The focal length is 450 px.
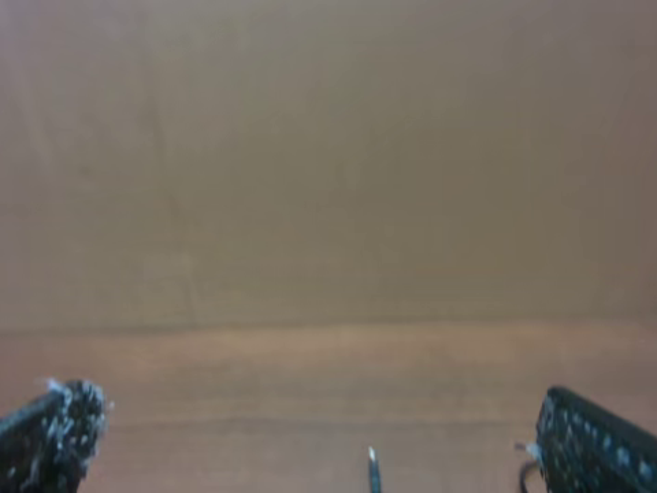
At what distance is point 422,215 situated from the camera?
1.777 feet

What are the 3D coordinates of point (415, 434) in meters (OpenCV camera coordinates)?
(0.089, 0.194, 0.458)

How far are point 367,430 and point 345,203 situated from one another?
0.836ft

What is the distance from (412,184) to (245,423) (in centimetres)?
32.8

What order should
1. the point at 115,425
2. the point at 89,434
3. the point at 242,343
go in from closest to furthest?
the point at 89,434
the point at 115,425
the point at 242,343

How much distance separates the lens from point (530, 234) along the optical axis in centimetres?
55.4

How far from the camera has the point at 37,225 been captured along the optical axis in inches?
21.61

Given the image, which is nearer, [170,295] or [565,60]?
[565,60]

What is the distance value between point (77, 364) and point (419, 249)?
1.528 ft

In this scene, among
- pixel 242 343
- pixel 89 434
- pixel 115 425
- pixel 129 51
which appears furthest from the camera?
pixel 242 343

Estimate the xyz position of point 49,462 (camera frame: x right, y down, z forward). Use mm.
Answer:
(-48, 37, 76)

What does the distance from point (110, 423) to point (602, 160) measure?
0.630 meters

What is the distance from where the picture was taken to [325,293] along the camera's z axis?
1.954ft

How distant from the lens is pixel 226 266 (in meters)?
0.575

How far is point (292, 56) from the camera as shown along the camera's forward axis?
456 mm

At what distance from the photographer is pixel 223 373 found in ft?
1.795

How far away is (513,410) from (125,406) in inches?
17.15

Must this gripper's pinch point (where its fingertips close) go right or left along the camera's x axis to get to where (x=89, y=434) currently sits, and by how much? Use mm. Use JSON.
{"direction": "left", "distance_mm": 47}

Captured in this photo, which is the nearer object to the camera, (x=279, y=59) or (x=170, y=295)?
(x=279, y=59)

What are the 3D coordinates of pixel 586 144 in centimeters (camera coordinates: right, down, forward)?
(29.1, -11.5, 49.9)

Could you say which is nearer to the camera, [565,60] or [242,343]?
[565,60]

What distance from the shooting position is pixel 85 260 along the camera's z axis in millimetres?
572

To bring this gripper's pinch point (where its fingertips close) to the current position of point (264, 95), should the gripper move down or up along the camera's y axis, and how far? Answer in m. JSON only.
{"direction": "up", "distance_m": 0.197}

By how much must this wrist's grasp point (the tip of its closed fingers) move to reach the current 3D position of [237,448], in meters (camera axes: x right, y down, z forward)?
(-0.092, 0.172, 0.357)

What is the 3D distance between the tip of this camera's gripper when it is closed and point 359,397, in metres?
0.434

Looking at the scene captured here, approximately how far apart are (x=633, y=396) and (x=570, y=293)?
14.8 centimetres

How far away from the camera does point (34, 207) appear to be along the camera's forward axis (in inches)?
21.13
